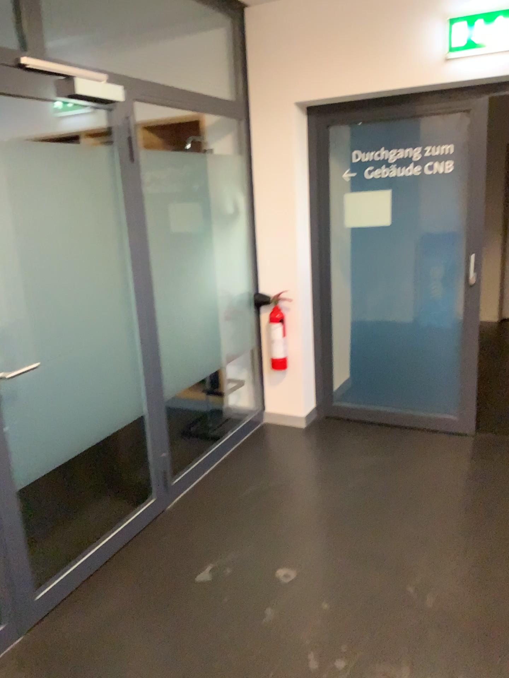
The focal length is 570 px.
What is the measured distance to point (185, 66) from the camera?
360 centimetres

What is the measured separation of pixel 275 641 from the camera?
201cm

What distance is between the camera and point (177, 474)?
10.5 feet

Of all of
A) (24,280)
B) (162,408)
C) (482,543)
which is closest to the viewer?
(24,280)

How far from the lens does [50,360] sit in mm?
2189

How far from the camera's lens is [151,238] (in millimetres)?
2697

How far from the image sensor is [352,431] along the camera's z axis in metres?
3.75

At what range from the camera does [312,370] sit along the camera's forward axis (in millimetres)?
3787

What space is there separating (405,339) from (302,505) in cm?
137

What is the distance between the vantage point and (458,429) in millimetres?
3525

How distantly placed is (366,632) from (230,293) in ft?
7.54

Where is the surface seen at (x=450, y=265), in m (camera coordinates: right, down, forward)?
(1.18, -0.40, 3.41)

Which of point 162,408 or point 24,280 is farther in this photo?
point 162,408

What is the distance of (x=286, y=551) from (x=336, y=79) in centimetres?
250

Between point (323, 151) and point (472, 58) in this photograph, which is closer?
point (472, 58)

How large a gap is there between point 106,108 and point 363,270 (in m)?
1.90

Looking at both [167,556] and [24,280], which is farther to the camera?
[167,556]

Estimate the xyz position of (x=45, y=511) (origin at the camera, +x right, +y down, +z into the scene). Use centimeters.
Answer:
(-108, 93, 295)

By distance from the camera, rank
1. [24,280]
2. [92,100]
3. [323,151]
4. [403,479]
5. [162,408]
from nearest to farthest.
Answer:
1. [24,280]
2. [92,100]
3. [162,408]
4. [403,479]
5. [323,151]

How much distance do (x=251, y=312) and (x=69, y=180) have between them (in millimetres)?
1784

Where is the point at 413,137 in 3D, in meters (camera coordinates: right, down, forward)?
(0.93, -1.13, 3.33)

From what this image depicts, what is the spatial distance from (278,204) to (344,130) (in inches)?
33.3

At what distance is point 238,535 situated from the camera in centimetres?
266
